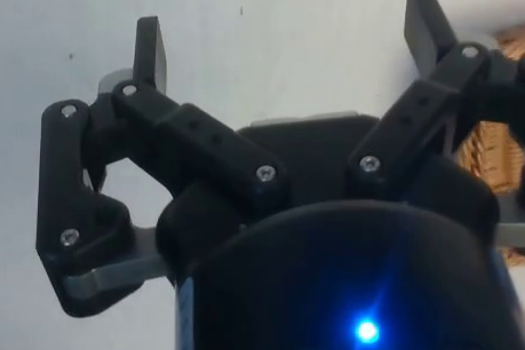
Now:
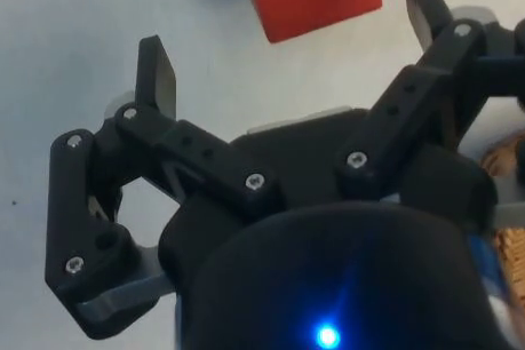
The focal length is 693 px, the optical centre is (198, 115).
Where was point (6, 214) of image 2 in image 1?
[62, 68]
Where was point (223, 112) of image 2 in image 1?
out of view
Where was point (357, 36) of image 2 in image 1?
out of view
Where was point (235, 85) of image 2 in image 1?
out of view
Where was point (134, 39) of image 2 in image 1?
out of view
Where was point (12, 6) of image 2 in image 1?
out of view
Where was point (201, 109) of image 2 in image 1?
out of view
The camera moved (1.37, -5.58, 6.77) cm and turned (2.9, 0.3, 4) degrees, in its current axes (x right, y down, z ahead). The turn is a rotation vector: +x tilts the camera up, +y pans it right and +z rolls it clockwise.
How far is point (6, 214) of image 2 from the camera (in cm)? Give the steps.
Match in image 1: (62, 68)
Lens distortion: small
Without the rotation = (62, 68) rotated by (-2.9, -0.3, -4) degrees = (57, 113)
Shift in y = 113 - 214 = -101 px
Pixels from centre = 113 - 115 = -2 px
Depth = (focal length * move down - pixels from centre * move ahead) / shift = (693 * (-5.58) - (-2) * 6.77) / (-101) = (-3866.94 - (-13.54)) / (-101) = -3853.4 / (-101) = 38.2 cm
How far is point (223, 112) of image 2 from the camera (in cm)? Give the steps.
Match in image 1: out of view, so can't triangulate
Estimated depth ~ 36.3 cm
